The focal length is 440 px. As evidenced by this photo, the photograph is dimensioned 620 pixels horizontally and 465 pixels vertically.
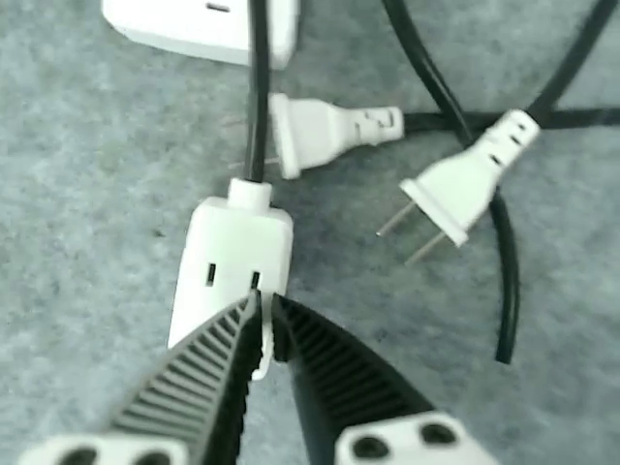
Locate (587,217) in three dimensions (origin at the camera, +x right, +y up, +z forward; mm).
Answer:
(83, 3, 128)

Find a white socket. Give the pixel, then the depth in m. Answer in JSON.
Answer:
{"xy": [224, 263], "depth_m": 0.117}

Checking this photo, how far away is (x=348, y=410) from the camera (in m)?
0.08

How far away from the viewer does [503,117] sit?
124 millimetres

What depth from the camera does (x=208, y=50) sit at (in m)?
0.11

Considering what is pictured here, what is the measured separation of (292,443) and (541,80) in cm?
13.0

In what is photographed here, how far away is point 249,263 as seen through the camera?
117 mm

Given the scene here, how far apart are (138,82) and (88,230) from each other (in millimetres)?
46

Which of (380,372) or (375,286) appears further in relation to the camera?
(375,286)

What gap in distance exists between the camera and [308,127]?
117 mm

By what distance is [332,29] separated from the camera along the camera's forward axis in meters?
0.12

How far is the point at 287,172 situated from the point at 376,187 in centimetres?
2.8

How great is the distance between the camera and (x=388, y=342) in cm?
13.3

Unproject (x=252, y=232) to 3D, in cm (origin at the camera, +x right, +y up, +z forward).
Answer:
(-1.3, -0.2, 11.6)

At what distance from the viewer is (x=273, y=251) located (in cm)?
11.7

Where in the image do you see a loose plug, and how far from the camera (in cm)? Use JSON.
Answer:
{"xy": [329, 131], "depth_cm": 11.8}

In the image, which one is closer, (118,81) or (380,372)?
(380,372)
